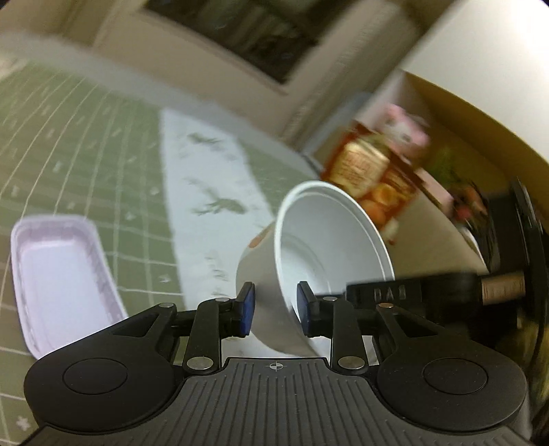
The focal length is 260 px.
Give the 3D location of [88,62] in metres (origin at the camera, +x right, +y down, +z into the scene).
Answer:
(-0.719, -0.633, 0.632)

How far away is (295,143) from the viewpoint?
220.0cm

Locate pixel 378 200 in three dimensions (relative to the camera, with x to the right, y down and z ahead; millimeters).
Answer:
(300, -78, 704)

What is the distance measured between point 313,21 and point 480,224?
2.01 m

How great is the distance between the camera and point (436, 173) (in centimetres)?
115.8

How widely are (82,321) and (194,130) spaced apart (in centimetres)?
69.0

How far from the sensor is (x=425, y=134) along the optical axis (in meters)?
1.27

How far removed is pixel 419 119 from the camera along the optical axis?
4.438 ft

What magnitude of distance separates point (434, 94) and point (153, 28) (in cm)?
197.7

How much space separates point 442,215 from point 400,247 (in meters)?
0.23

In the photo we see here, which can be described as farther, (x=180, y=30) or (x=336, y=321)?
(x=180, y=30)

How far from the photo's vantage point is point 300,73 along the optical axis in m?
1.94

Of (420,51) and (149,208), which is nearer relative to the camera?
(149,208)

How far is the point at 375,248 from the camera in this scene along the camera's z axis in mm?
218

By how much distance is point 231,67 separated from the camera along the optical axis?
175.5 centimetres

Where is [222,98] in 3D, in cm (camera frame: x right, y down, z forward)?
(-43.9, -106.2, 190.2)

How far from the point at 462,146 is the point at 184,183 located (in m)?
1.71

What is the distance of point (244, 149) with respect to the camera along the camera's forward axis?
907 millimetres

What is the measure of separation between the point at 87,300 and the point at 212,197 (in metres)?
0.37

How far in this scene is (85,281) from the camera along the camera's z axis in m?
0.24

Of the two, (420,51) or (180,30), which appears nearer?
(420,51)

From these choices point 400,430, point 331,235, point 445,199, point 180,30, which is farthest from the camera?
point 180,30

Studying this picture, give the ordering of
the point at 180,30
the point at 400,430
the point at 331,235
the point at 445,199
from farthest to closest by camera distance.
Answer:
the point at 180,30, the point at 445,199, the point at 331,235, the point at 400,430
